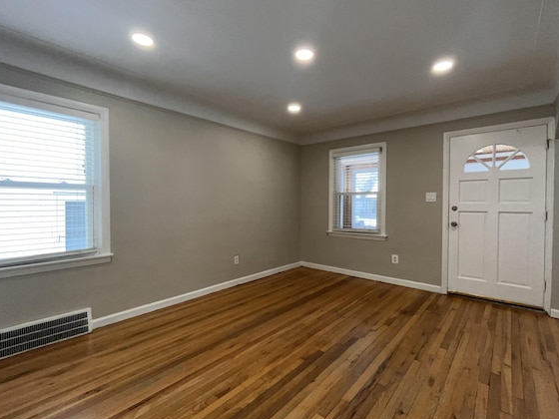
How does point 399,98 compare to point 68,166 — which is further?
point 399,98

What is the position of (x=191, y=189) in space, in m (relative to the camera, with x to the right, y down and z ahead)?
(-1.10, -0.26, 3.48)

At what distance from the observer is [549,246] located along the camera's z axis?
284 centimetres

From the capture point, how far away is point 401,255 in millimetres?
3921

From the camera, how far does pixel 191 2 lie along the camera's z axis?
171cm

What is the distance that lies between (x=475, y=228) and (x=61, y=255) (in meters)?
4.51

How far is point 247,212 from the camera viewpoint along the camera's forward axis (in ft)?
13.7

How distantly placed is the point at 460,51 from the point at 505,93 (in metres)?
1.36

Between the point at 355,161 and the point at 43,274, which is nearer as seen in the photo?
the point at 43,274

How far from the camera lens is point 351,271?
14.7 feet

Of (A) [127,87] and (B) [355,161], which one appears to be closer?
(A) [127,87]

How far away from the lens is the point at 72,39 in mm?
2183

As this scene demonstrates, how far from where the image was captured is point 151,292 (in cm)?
314

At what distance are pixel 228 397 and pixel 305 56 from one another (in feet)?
8.52

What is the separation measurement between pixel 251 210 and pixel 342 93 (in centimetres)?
214

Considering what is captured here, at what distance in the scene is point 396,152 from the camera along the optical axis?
395cm

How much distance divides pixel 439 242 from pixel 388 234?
0.70m

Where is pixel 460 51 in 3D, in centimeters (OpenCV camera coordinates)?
(147, -128, 211)

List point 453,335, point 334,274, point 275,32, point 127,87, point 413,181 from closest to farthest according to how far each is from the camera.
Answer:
point 275,32
point 453,335
point 127,87
point 413,181
point 334,274

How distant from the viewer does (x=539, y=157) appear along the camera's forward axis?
9.55ft

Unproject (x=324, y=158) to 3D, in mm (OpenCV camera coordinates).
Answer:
(820, -917, 4787)

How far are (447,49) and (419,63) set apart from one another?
0.26 m

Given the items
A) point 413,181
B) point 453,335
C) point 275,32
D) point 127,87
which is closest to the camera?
point 275,32
